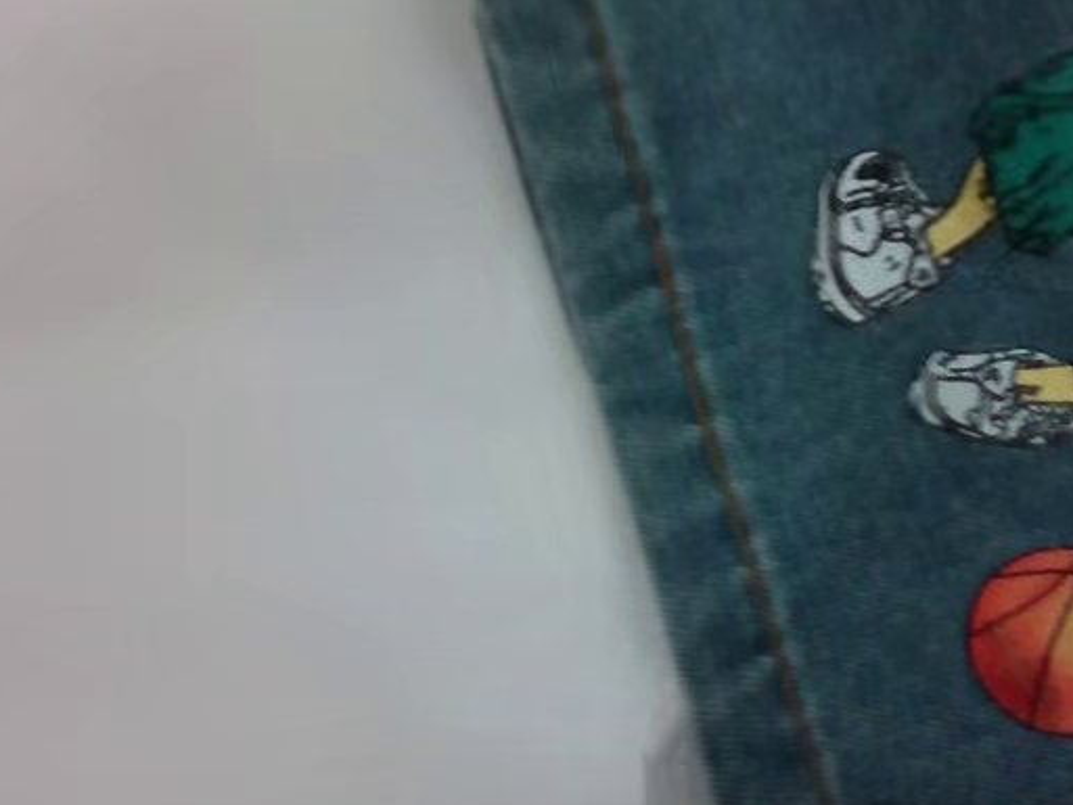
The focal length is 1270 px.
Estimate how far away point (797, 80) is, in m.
0.193
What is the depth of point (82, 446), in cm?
21.7
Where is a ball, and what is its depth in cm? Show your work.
Pixel: (1067, 628)
Edge pixels: (1065, 548), (1065, 734)
Apparent size = 734 - 548 = 186 px
True size ≈ 2.7 cm
Distance = focal length × true size / apparent size = 1270 × 2.7 / 186 = 18.4 cm
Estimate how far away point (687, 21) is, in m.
0.193
